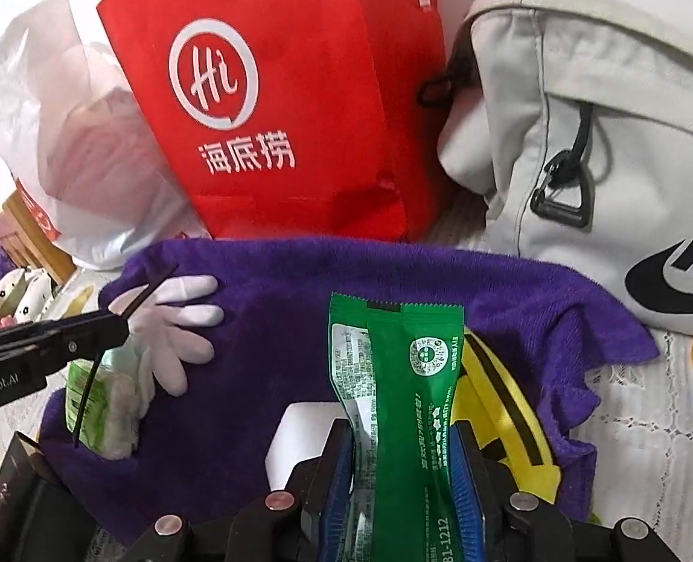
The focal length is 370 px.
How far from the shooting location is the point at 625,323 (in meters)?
0.149

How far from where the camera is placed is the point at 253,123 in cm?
22.8

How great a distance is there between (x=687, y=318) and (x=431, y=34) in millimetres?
240

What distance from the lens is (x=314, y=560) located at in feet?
0.195

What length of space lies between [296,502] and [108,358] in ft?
0.634

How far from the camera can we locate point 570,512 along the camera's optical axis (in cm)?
9.9

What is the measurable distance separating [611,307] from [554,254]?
1.72 inches

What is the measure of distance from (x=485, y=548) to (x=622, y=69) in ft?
0.621

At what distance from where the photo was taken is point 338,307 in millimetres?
139

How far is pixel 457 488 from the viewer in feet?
0.281

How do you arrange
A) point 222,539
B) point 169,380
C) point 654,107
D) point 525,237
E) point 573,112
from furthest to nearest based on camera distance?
point 169,380 → point 525,237 → point 573,112 → point 654,107 → point 222,539

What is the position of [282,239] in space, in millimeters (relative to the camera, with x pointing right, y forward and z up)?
(-44, 255, 29)

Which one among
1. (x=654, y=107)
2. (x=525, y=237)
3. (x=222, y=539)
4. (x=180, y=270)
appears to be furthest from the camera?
(x=180, y=270)

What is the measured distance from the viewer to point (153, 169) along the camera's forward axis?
331 mm

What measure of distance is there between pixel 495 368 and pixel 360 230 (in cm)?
13.9

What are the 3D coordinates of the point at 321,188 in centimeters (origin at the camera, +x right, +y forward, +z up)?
(-1.8, 24.4, 6.2)

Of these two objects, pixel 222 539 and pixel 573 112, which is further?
pixel 573 112

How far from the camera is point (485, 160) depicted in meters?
0.202

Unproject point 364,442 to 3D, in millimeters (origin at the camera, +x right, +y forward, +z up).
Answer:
(5, 109, -50)

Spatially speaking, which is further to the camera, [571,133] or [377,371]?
[571,133]

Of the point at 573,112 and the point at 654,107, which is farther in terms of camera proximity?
the point at 573,112

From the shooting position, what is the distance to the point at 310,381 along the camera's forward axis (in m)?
0.207
